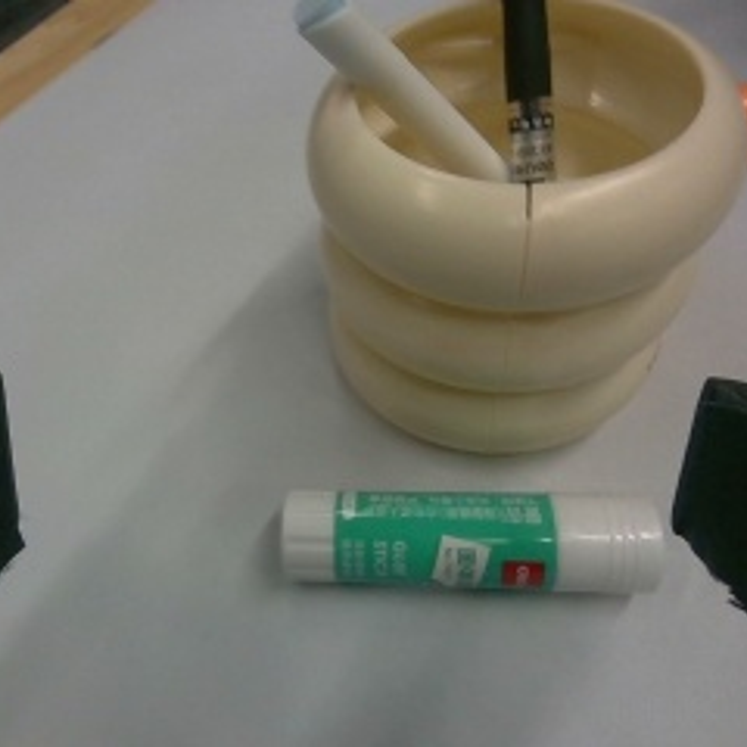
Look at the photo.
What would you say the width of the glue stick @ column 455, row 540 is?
2.4 centimetres
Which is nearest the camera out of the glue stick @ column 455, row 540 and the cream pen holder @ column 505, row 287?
the cream pen holder
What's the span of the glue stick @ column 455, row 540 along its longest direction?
9.6 centimetres
